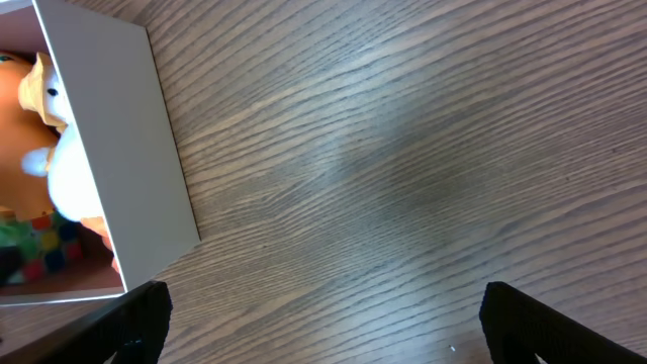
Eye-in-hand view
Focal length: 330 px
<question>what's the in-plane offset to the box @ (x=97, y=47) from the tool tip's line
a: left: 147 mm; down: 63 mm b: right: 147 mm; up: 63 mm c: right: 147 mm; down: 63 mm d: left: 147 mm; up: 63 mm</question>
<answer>d</answer>
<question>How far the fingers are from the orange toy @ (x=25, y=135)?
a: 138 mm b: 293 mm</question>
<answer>b</answer>
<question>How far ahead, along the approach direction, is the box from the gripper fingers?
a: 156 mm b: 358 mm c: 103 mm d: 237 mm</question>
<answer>a</answer>
